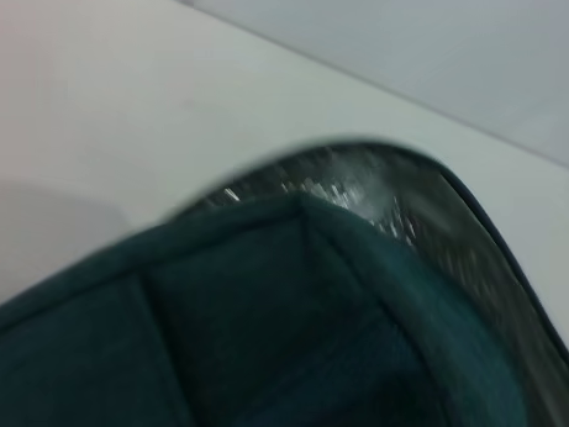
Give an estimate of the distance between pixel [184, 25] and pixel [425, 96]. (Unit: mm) 254 mm.
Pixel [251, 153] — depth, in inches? 19.1 in.
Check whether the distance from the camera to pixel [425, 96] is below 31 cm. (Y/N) N.
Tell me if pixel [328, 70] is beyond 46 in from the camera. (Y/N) N.
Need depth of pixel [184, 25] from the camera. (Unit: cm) 49.1 cm.
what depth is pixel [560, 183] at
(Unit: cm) 85.4 cm.
